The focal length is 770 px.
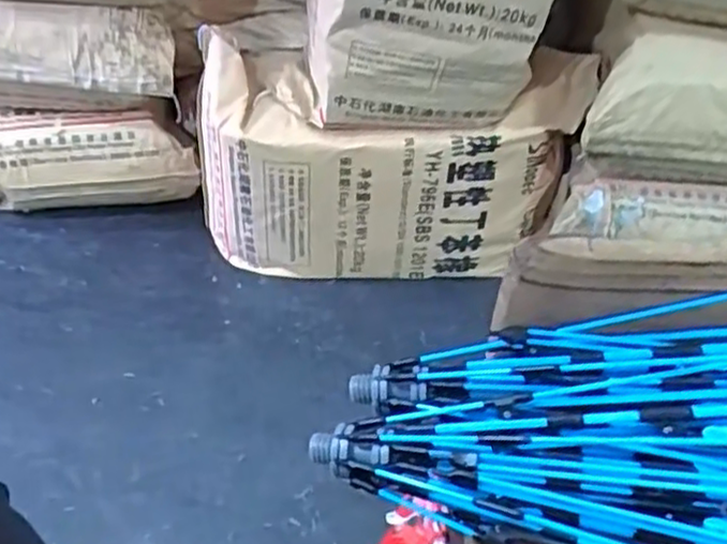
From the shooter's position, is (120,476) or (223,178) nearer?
(120,476)

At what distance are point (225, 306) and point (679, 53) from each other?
0.964m

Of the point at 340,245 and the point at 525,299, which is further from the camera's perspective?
the point at 340,245

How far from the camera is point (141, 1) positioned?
59.71 inches

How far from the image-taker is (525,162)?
1460 mm

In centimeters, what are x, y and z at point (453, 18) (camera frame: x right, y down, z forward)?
(14.3, -40.4, 122.5)

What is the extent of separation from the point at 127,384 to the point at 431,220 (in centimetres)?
65.2

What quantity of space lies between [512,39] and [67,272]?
1.020 meters

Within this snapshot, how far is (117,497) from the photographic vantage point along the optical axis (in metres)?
1.254

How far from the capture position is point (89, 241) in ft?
5.709

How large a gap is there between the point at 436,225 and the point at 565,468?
1.228 metres

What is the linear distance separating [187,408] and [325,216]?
45.1cm

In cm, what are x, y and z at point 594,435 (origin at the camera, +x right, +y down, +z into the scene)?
(9.5, 6.7, 31.5)

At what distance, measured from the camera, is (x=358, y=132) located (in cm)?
137.3

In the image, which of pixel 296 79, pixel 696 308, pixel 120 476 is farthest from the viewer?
pixel 296 79

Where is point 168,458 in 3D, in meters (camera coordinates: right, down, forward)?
(-0.321, 0.308, 1.268)

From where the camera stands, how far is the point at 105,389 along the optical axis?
1401 mm

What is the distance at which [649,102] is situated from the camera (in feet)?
4.325

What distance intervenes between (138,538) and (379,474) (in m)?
0.974

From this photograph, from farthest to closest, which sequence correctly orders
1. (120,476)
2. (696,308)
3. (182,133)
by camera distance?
(182,133), (120,476), (696,308)

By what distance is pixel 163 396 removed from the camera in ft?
4.499

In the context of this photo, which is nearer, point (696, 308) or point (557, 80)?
point (696, 308)

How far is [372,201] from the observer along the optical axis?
1.483 m
